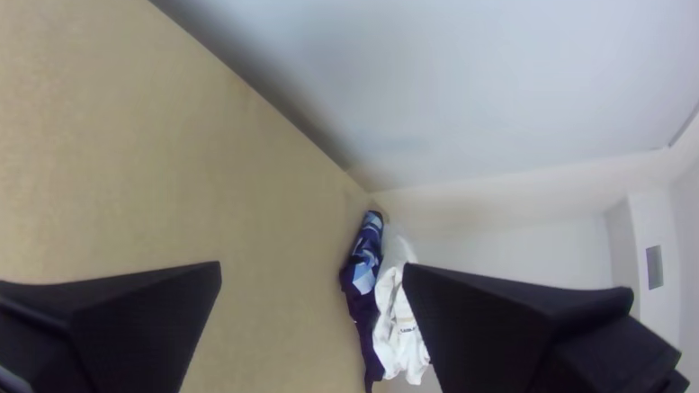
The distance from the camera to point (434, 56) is 504 millimetres.
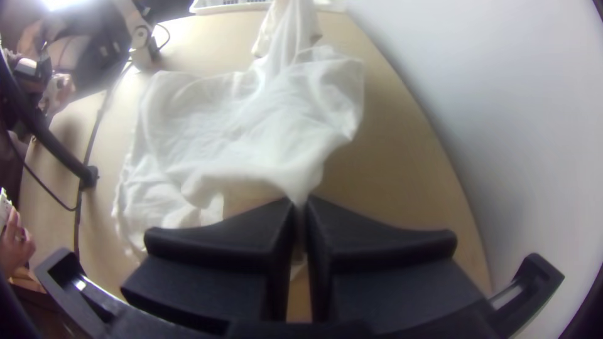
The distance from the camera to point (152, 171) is 266 millimetres.
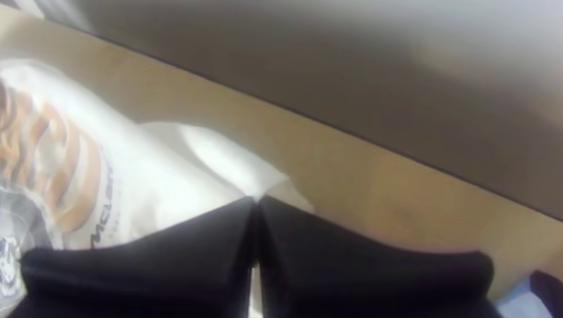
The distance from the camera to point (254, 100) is 261 millimetres.
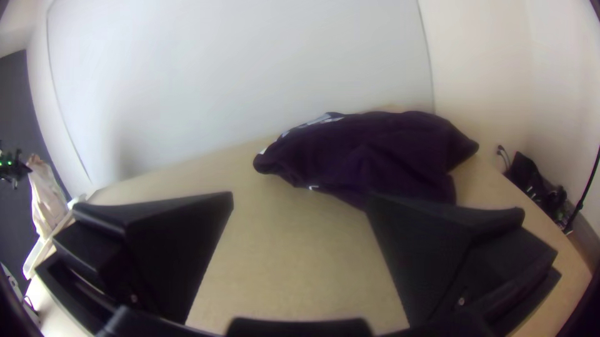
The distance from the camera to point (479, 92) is 508 millimetres.
